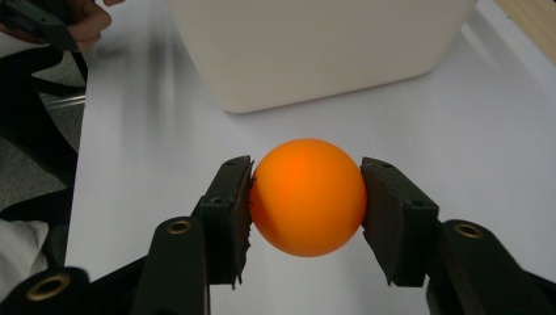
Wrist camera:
Estimate depth: point (518, 47). I need it in millimetres. Answer: 312
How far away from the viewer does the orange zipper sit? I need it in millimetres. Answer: can't see any orange zipper
Camera-to-point (438, 33) range? I need it in millimetres. Answer: 243
I need to know: is the small orange ball over 200 mm from the camera? (yes/no) Answer: no
